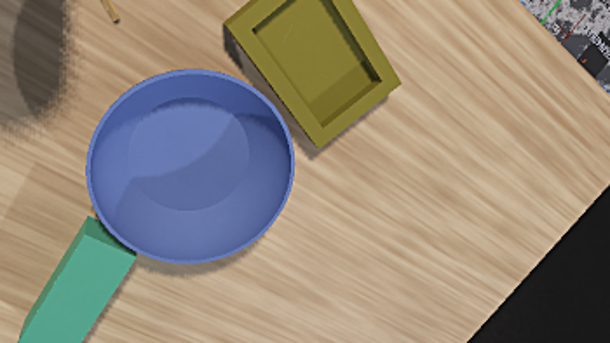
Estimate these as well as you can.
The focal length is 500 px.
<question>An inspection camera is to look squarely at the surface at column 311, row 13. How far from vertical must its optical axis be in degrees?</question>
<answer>0</answer>
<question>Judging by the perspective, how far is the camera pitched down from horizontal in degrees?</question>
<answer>62</answer>
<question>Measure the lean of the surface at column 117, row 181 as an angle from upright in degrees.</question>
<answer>44</answer>
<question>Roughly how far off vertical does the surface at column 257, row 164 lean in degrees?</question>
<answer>49</answer>
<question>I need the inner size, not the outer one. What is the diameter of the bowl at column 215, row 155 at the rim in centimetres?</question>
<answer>10.3</answer>
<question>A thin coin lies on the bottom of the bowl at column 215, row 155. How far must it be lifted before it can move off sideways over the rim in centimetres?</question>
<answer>2.7</answer>
